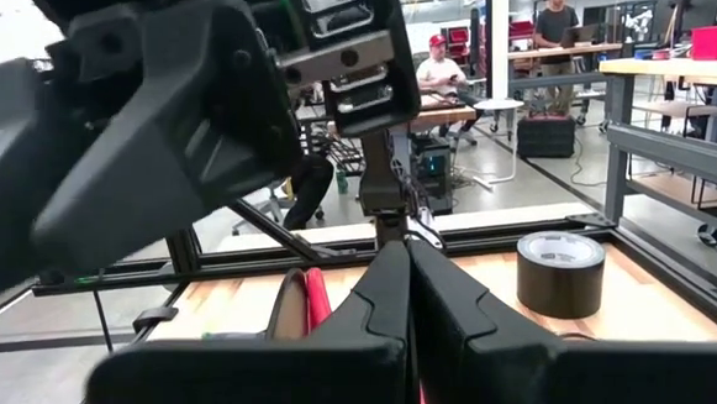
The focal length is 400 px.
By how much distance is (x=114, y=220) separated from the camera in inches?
3.15

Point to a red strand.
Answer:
[315, 303]

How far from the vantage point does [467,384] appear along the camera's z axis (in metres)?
0.062

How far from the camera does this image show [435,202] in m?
2.850

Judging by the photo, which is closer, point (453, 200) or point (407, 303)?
point (407, 303)

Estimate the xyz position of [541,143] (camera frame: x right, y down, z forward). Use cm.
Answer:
(173.4, -55.1, 371.1)

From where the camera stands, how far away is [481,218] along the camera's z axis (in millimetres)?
795

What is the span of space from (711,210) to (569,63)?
3.403 meters

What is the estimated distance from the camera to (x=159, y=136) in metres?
0.093

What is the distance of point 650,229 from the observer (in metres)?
2.253

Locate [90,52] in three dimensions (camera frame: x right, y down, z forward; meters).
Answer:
(-0.087, -0.048, 0.129)

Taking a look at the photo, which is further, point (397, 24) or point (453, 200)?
point (453, 200)

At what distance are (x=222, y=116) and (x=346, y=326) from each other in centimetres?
8.5

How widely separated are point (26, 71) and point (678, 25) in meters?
4.124

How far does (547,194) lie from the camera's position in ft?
9.556

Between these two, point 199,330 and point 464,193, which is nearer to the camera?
point 199,330

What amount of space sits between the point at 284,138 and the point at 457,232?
0.628 metres

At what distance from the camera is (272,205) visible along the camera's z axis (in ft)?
9.075
